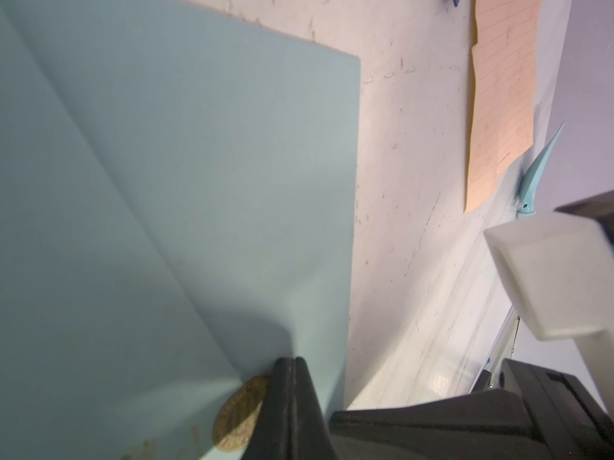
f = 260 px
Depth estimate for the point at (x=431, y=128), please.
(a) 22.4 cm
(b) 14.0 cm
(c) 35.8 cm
b
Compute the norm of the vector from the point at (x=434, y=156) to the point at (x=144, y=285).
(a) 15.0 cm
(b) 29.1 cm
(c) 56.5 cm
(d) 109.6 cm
a
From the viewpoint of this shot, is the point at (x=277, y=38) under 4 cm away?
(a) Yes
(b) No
b
